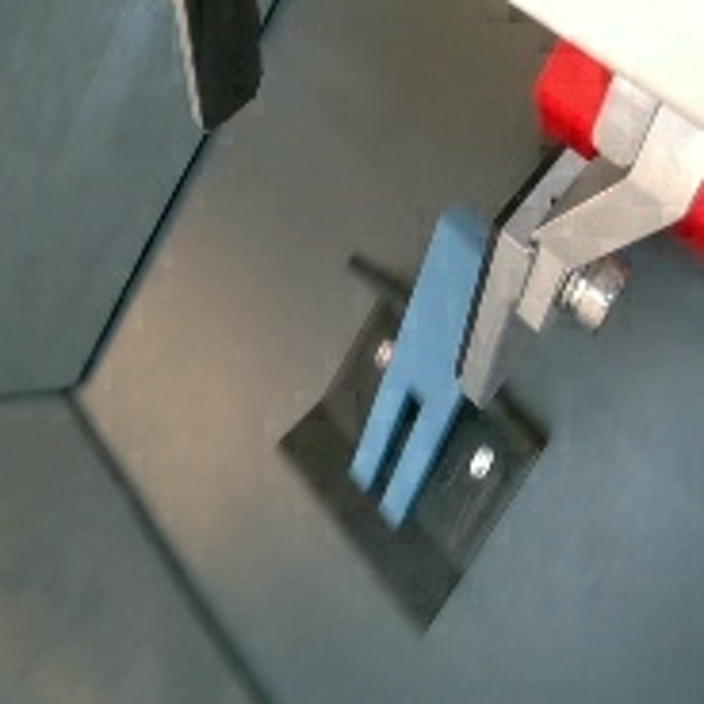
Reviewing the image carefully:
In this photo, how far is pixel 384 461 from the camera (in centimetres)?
36.2

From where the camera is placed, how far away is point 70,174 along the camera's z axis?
422 millimetres

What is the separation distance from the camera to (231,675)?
1.338ft

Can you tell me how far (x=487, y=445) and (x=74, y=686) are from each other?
291 mm

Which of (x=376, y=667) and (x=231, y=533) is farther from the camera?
(x=231, y=533)

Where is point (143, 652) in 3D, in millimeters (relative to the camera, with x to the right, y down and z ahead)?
(-143, 154, 403)

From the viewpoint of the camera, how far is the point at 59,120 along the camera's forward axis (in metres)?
0.41

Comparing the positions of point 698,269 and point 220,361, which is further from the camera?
point 220,361

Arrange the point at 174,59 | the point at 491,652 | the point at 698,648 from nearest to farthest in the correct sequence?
the point at 698,648 → the point at 491,652 → the point at 174,59

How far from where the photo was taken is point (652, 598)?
0.33 meters

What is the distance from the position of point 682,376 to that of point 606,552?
8.2cm

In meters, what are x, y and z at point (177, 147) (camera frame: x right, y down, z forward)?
(-0.130, -0.114, 0.433)

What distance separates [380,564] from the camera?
1.141 ft

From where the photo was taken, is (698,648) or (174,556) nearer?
(698,648)

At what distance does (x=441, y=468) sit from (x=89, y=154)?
0.30m

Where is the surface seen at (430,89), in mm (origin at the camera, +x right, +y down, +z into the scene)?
(50, -126, 382)

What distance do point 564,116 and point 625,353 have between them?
104mm

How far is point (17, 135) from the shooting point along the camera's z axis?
40.5 centimetres

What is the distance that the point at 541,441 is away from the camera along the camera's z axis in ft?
1.03

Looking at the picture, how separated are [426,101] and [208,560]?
28.3 cm

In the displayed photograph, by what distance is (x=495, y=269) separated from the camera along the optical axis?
119 millimetres

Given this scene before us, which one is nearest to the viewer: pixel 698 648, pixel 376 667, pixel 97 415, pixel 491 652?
pixel 698 648

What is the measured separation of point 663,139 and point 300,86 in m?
0.36
